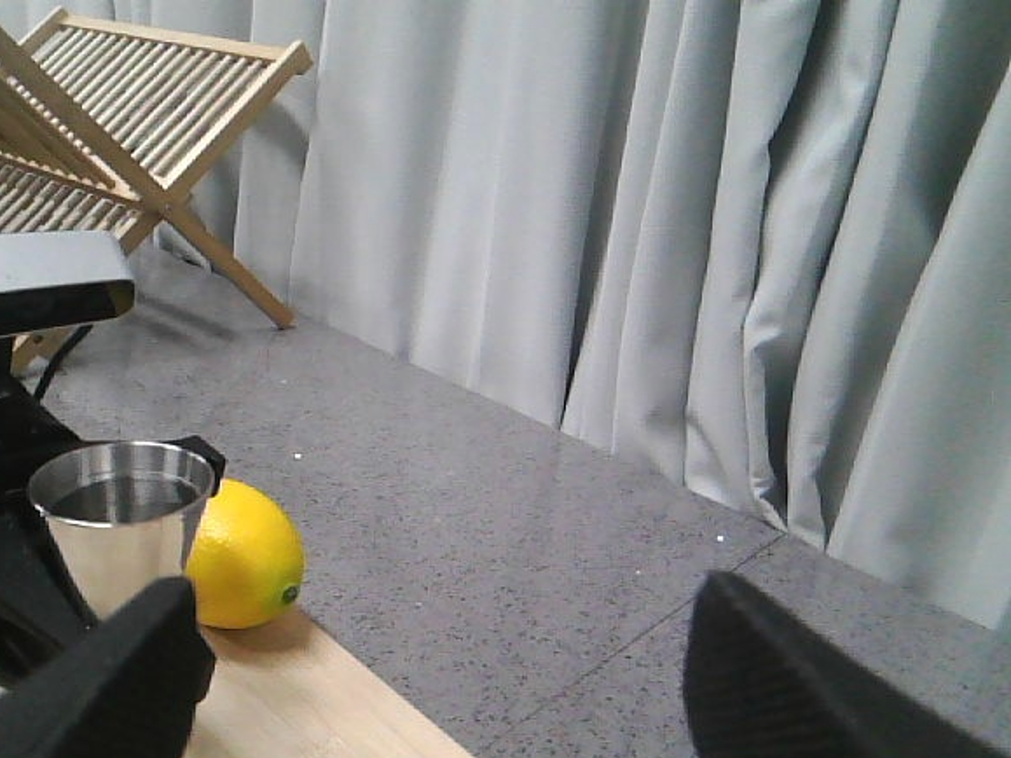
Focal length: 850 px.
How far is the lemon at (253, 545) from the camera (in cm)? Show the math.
Physical span ≈ 6.0 cm
Edge pixels: (226, 628), (269, 499)
Span in pixels = √((269 - 226)² + (628 - 499)²) = 136 px
Depth = focal length × physical span / span in pixels = 850 × 6.0 / 136 = 37.5 cm
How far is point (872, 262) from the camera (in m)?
0.52
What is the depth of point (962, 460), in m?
0.53
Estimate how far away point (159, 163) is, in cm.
77.9
